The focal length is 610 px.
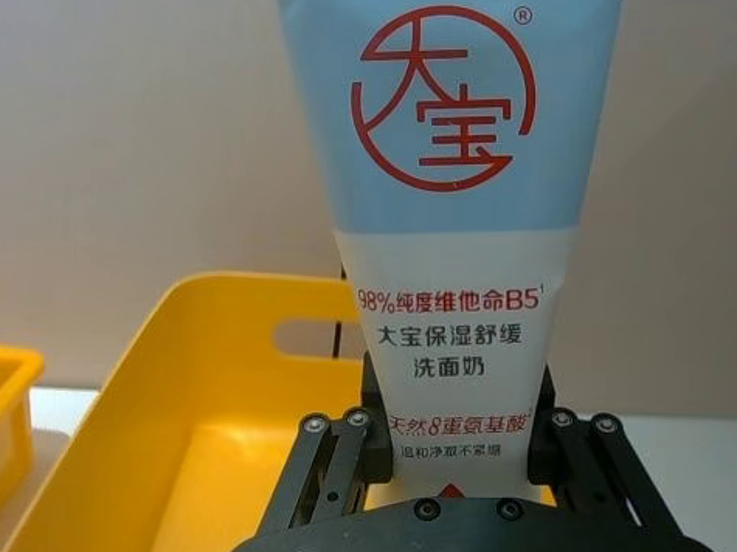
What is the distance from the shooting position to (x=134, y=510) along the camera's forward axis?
31.9cm

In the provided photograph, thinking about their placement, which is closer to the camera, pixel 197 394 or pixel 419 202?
pixel 419 202

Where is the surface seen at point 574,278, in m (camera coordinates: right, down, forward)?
(0.155, 0.002, 0.449)

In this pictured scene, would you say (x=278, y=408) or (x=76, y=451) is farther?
(x=278, y=408)

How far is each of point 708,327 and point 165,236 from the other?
419mm

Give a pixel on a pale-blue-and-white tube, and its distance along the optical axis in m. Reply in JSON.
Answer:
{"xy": [447, 188], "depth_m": 0.108}

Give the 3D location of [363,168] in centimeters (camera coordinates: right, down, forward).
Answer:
(-0.1, -1.9, 10.7)

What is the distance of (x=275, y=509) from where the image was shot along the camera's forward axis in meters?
0.132

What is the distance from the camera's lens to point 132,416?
0.314m

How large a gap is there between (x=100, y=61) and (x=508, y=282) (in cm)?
34.5

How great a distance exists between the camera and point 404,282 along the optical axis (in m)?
0.124

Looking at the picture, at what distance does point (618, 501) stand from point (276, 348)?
13.90 inches

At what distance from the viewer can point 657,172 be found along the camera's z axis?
0.416 metres

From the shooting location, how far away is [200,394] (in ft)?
1.385

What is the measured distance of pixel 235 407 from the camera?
17.14 inches

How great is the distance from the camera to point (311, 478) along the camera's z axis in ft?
0.469

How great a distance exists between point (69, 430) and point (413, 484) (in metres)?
0.348

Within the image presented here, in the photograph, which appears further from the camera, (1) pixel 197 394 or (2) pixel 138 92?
(1) pixel 197 394
